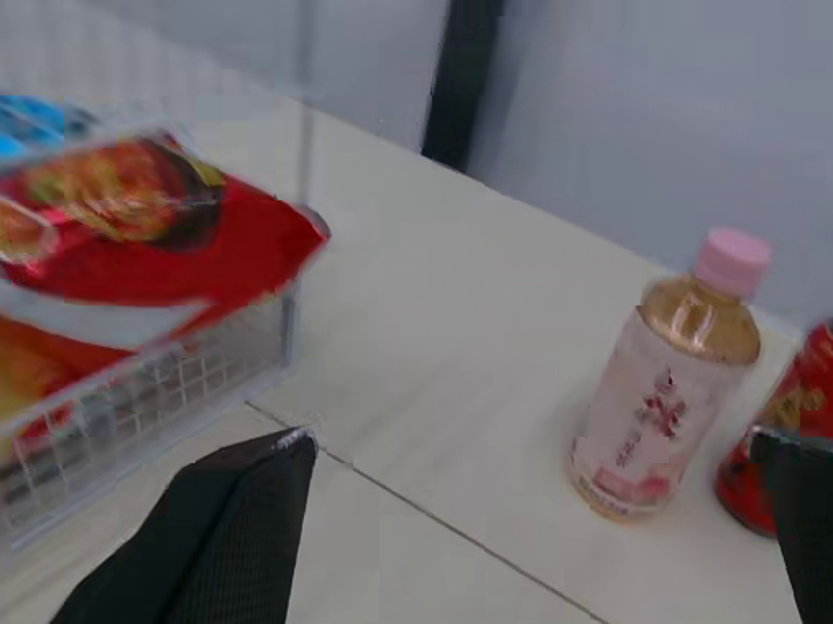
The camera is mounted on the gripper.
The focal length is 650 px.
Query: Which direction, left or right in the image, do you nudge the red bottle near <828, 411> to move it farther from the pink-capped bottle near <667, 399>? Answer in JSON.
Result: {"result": "right"}
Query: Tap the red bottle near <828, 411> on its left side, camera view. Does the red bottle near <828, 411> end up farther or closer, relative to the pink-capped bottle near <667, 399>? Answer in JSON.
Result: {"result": "farther"}
